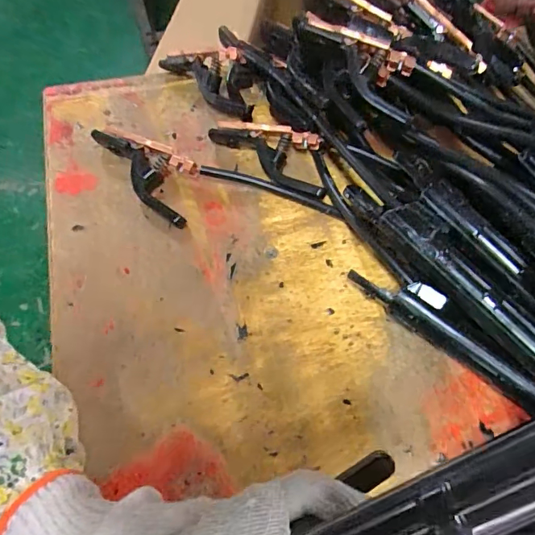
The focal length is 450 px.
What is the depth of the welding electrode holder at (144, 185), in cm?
39.5
